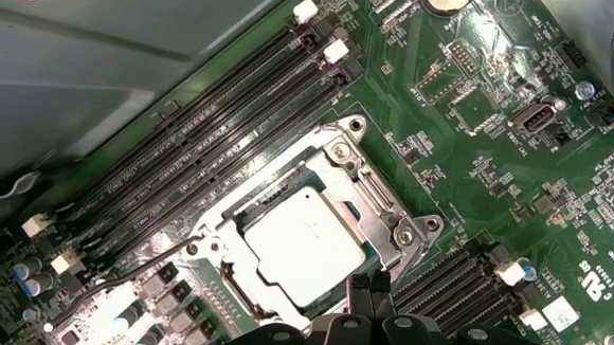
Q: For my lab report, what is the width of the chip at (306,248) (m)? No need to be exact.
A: Around 0.04 m
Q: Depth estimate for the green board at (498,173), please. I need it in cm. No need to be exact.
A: Around 18 cm
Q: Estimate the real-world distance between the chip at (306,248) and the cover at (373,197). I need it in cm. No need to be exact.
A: Around 4 cm
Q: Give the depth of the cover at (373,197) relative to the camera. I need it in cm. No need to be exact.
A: Around 18 cm
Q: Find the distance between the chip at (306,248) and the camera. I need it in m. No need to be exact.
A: Around 0.18 m
